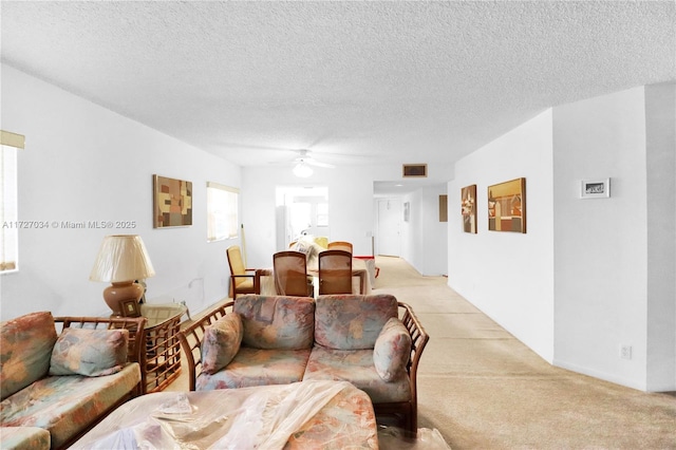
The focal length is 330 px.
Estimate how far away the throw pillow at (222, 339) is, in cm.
211.7
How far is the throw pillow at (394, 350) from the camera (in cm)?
200.2
